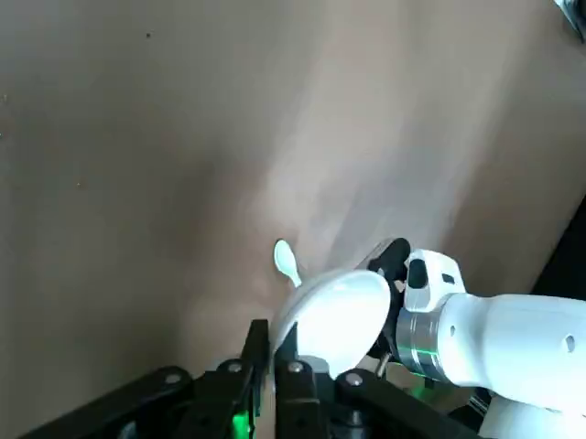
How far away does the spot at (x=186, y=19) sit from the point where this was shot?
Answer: ~31.9 cm
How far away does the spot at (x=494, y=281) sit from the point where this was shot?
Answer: ~103.7 cm
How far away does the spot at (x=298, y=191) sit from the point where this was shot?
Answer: ~47.5 cm
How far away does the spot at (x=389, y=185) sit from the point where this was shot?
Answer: ~57.9 cm
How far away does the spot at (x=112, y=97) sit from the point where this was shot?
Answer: ~31.0 cm
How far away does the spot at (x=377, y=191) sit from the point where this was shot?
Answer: ~56.8 cm
